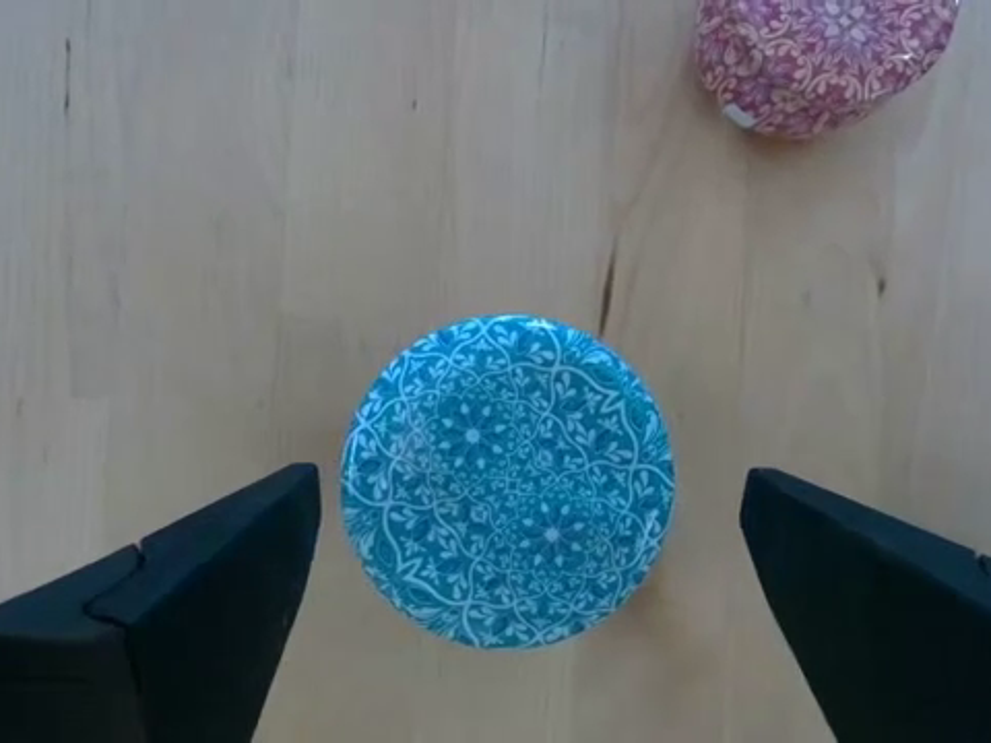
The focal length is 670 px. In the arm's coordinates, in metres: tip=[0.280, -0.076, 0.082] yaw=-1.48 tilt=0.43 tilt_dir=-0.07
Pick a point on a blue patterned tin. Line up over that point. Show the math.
Blue patterned tin: pixel (506, 479)
Where the gripper would land: (519, 489)
Error right in the image: about -0.002 m
Error up in the image: about 0.001 m
Image right, in the arm's axes = (cos(yaw), sin(yaw)) = (cos(-1.48), sin(-1.48)) = (0.091, -0.996)
Image up, in the arm's axes = (-sin(yaw), cos(yaw)) = (0.996, 0.091)
Move = error right * image right + error up * image up = -0.002 * (0.091, -0.996) + 0.001 * (0.996, 0.091) = (0.001, 0.002) m
Goal = tip + move = (0.280, -0.076) + (0.001, 0.002) = (0.281, -0.074) m
Distance to move = sqrt(0.001^2 + 0.002^2) = 0.002 m
Lined up before moving (within 0.02 m)? 0.002 < 0.02, so yes
